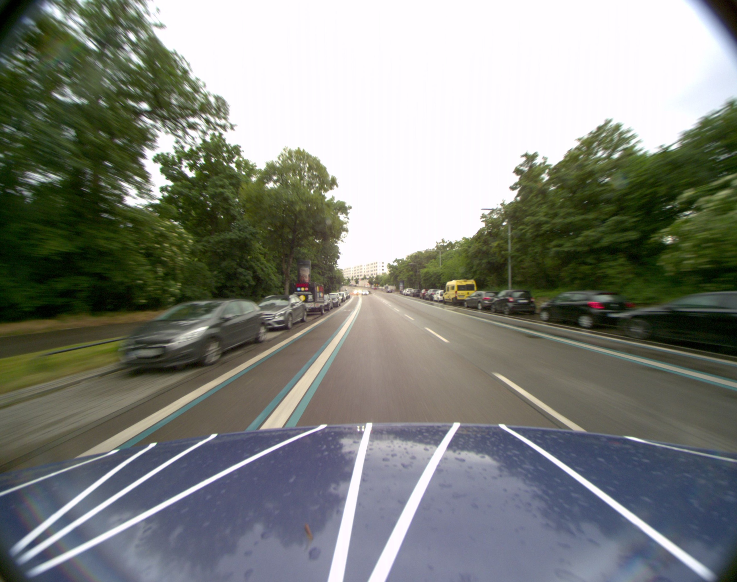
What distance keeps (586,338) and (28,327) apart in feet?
60.5

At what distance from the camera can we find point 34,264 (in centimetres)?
990

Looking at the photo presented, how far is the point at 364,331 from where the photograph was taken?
10.6 m

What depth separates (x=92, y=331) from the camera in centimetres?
1030

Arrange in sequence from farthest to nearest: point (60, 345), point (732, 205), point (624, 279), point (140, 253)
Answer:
point (624, 279), point (140, 253), point (732, 205), point (60, 345)

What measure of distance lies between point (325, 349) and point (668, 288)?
15.1 m

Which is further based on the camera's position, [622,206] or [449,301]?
[449,301]

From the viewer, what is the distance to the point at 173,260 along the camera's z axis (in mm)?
13972

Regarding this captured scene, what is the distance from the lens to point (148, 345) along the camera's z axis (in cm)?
500

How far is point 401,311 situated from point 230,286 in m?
16.1

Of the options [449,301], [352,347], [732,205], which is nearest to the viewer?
[352,347]

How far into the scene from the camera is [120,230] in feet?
39.4

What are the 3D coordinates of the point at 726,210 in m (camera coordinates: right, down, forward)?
(12.52, -2.94, 9.08)

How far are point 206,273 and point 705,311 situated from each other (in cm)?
2440

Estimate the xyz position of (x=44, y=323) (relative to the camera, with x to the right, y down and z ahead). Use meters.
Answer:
(-12.31, 1.12, 9.78)

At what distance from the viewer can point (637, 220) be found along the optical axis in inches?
529

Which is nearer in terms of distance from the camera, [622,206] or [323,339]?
[323,339]

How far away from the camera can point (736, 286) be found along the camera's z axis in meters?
8.76

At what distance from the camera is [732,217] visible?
8244 millimetres

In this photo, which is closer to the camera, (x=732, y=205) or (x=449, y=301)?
(x=732, y=205)

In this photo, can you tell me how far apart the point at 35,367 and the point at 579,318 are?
16145 millimetres

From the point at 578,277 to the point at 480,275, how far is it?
1331cm

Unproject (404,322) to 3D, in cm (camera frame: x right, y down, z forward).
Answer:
(163, 139, 1236)
